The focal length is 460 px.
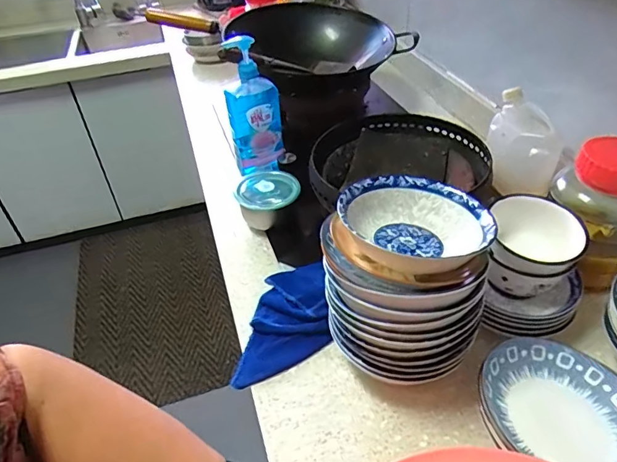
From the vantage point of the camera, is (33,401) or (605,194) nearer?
(33,401)

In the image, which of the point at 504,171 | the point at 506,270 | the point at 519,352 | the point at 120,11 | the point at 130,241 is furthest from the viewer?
the point at 130,241

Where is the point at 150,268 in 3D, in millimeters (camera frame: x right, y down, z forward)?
(-613, 148, 1782)

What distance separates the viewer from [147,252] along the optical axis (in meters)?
1.84

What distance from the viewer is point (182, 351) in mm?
1543

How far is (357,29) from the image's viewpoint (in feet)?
3.67

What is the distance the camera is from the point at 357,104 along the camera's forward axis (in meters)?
1.09

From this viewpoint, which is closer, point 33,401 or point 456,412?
point 33,401

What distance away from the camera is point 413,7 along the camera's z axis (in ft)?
4.23

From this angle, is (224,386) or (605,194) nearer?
(605,194)

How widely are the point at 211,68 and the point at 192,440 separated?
1.27 meters

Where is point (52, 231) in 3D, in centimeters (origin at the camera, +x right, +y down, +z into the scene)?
(-110.3, 0.4, 196.7)

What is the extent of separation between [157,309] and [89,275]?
351 mm

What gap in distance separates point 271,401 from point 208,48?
1.09m

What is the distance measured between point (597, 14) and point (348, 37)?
53.5cm

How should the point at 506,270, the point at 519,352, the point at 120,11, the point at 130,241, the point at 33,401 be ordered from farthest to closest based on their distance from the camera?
the point at 130,241
the point at 120,11
the point at 506,270
the point at 519,352
the point at 33,401

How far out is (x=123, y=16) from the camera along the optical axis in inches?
65.79

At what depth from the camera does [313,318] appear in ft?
2.15

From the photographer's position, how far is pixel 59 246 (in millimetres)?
1878

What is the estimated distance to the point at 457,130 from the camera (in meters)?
0.86

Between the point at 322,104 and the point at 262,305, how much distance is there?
54.8 centimetres

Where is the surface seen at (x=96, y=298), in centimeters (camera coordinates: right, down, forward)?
(-79.9, 25.5, 172.5)

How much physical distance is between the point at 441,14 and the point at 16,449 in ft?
4.40
